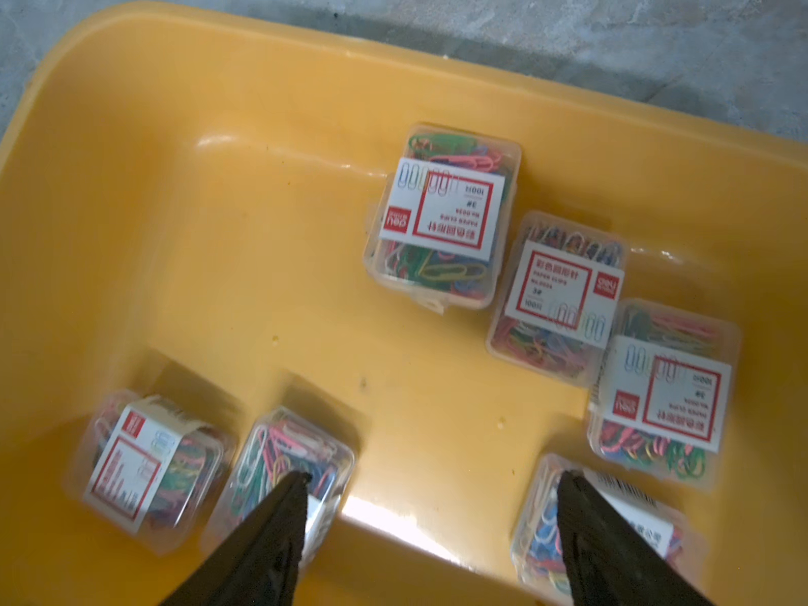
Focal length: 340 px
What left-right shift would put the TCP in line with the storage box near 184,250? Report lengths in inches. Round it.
6 inches to the left, more or less.
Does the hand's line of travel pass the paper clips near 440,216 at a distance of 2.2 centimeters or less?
nope
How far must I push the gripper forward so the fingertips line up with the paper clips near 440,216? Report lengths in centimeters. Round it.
8 centimeters.
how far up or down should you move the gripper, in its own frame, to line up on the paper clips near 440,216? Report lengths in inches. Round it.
Shift 2 inches up.
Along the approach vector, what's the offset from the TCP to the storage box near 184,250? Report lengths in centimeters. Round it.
Around 13 centimeters forward.
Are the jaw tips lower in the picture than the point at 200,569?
Nope.
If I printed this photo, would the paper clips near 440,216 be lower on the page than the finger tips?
Nope.
